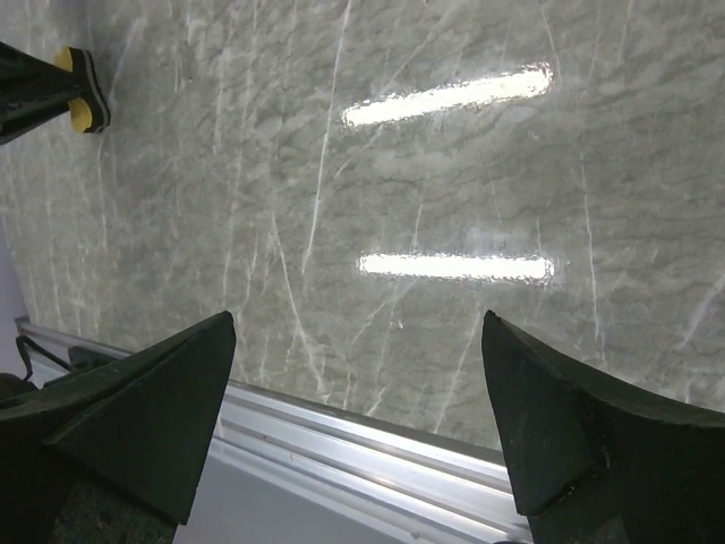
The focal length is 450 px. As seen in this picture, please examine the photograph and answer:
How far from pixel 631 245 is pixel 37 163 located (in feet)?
2.06

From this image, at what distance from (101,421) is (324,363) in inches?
10.12

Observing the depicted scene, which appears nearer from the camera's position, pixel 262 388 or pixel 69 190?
pixel 262 388

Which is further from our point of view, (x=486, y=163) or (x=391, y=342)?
(x=391, y=342)

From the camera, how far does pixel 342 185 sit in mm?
282

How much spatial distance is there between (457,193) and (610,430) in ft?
0.61

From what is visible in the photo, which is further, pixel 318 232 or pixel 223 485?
pixel 223 485

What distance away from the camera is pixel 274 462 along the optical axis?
1.298 ft

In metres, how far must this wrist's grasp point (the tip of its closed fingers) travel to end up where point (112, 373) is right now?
0.07

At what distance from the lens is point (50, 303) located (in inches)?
24.37

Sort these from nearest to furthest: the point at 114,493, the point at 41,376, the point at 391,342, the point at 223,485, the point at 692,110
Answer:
the point at 114,493, the point at 692,110, the point at 391,342, the point at 223,485, the point at 41,376

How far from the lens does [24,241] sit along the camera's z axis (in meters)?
0.62

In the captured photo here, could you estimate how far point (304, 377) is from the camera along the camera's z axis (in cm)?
34.8

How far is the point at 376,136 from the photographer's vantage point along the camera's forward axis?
10.21 inches

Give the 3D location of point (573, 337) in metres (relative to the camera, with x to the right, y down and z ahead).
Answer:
(0.102, 0.034, 0.223)

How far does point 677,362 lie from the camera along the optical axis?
0.653 feet

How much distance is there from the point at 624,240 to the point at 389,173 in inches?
5.04

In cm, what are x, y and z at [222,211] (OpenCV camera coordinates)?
(-11.9, -4.6, 35.5)

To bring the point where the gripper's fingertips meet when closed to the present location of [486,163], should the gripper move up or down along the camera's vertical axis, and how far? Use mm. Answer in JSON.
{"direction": "up", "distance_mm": 72}

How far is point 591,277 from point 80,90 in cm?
44.9

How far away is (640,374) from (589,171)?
3.90 inches

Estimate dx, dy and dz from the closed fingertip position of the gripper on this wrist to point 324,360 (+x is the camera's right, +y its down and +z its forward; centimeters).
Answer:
(-3.0, 4.9, 18.1)

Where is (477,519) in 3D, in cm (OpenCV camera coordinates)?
(6.8, 16.1, 28.4)

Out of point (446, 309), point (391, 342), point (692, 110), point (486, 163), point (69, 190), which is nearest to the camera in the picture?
point (692, 110)

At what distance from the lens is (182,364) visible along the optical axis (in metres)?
0.11

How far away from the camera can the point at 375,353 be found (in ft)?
0.99

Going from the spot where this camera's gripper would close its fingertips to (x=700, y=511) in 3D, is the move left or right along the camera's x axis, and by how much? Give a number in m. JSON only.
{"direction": "right", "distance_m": 0.046}
